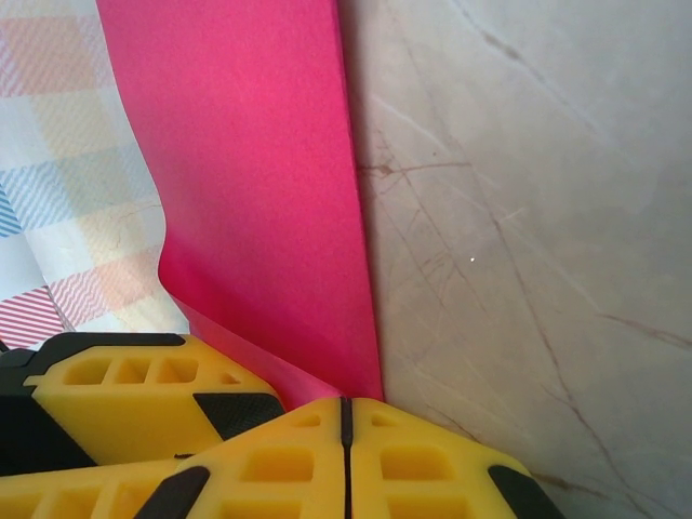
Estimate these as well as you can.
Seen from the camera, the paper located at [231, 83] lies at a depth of 3 inches.
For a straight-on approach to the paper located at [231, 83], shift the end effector 1 inch left and 3 inches up.
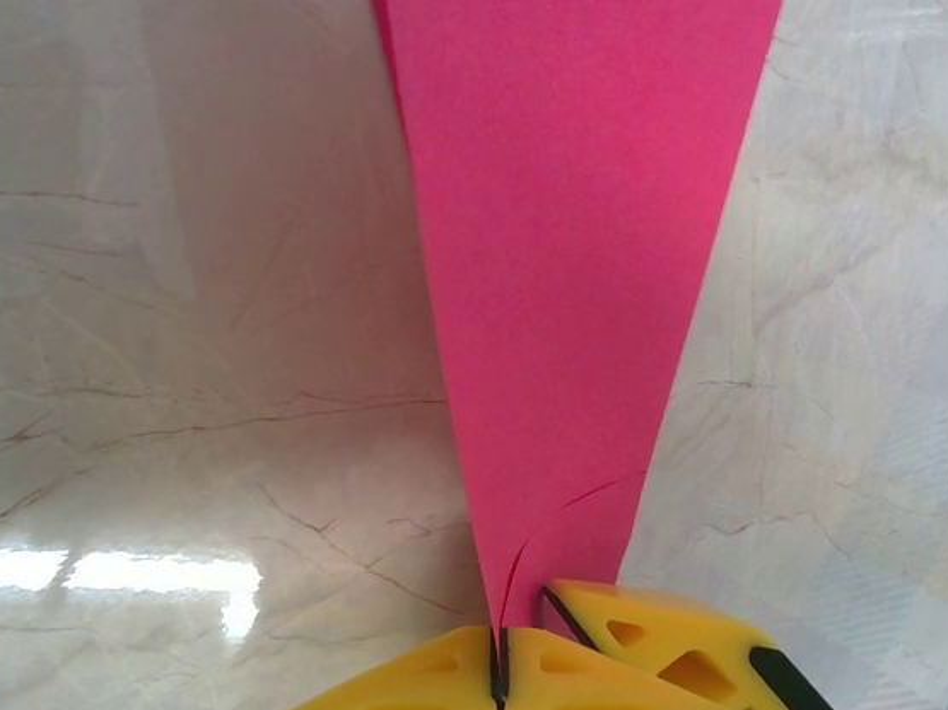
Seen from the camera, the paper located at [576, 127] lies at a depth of 5 inches.
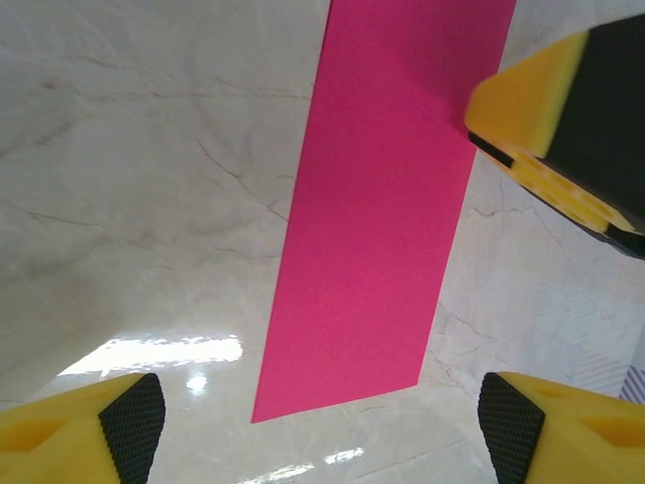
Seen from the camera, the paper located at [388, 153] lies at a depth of 6 inches.
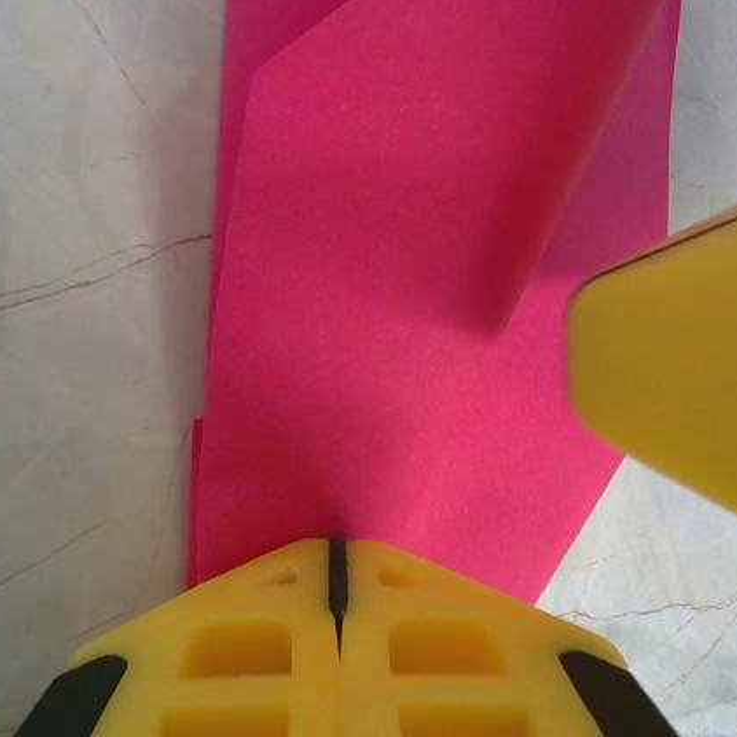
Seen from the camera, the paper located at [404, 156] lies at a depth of 4 inches.
